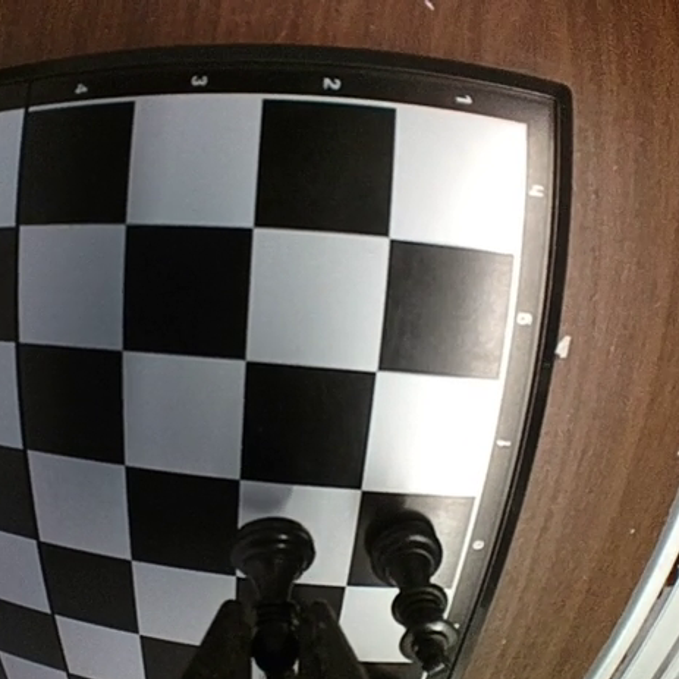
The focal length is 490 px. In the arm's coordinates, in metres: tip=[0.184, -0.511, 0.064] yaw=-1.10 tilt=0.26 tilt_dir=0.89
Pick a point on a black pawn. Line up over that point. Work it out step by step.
Black pawn: at (405, 549)
Going straight down, the gripper lands at: (275, 622)
Gap right in the image: about 0.030 m
Gap up in the image: about 0.002 m
Image right, in the arm's axes = (cos(yaw), sin(yaw)) = (cos(-1.10), sin(-1.10)) = (0.454, -0.891)
Image up, in the arm's axes = (-sin(yaw), cos(yaw)) = (0.891, 0.454)
Move = gap right * image right + gap up * image up = 0.030 * (0.454, -0.891) + 0.002 * (0.891, 0.454) = (0.015, -0.026) m
New position = tip + move = (0.184, -0.511) + (0.015, -0.026) = (0.199, -0.537) m
Length of the move = sqrt(0.015^2 + (-0.026)^2) = 0.030 m
Lined up before the move (within 0.02 m)? 0.030 >= 0.02, so no
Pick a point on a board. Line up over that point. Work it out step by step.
Board: at (186, 294)
Going straight down, the gripper lands at: (275, 622)
Gap right in the image: about -0.025 m
Gap up in the image: about 0.065 m
Image right, in the arm's axes = (cos(yaw), sin(yaw)) = (cos(-1.10), sin(-1.10)) = (0.454, -0.891)
Image up, in the arm's axes = (-sin(yaw), cos(yaw)) = (0.891, 0.454)
Move = gap right * image right + gap up * image up = -0.025 * (0.454, -0.891) + 0.065 * (0.891, 0.454) = (0.047, 0.052) m
New position = tip + move = (0.184, -0.511) + (0.047, 0.052) = (0.231, -0.459) m
Length of the move = sqrt(0.047^2 + 0.052^2) = 0.070 m
Lined up before the move (within 0.02 m)? 0.070 >= 0.02, so no
